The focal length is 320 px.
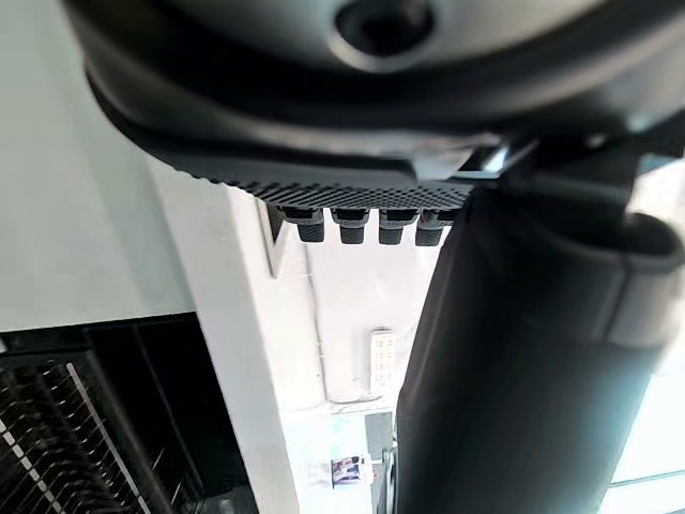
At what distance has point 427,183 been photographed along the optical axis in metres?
0.06

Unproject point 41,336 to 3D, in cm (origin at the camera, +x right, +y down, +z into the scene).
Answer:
(-24.8, 5.0, 24.9)

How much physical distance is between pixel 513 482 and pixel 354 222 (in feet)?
0.32

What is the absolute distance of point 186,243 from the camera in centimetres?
19.3

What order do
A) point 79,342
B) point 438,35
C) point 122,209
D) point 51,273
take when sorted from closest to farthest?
point 438,35
point 122,209
point 51,273
point 79,342

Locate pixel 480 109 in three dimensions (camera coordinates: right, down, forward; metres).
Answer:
(0.017, -0.023, 0.044)

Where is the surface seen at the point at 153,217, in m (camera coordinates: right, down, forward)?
(-0.127, -0.035, 0.201)

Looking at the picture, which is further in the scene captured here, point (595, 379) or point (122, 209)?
point (122, 209)

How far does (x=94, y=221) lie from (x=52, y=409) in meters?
0.21

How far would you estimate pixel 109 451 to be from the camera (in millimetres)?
319

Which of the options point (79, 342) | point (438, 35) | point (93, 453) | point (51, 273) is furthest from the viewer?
point (93, 453)

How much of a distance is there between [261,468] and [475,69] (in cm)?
33.6

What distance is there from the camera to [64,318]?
0.788 feet

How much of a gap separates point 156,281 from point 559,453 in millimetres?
246

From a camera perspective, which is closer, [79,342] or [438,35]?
[438,35]

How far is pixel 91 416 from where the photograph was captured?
0.977ft

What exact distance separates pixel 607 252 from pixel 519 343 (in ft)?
0.06

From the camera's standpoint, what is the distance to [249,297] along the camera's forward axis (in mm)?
218

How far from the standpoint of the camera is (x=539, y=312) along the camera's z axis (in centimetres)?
4.7

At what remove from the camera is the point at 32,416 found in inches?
11.32

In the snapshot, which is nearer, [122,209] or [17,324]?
[122,209]

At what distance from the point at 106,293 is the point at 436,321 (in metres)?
0.26

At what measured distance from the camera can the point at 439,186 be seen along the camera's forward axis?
0.06 metres
